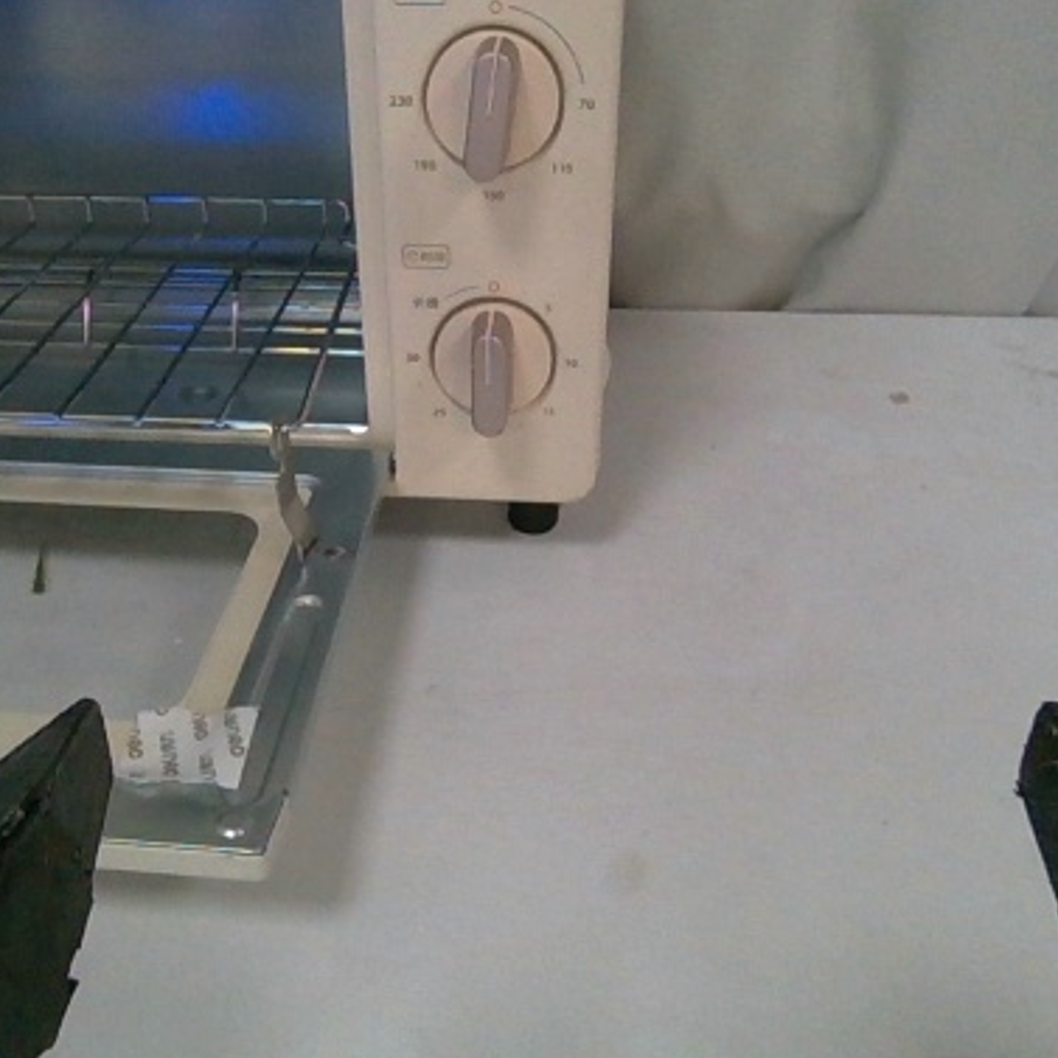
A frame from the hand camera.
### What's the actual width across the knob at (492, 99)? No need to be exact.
Approximately 4 centimeters.

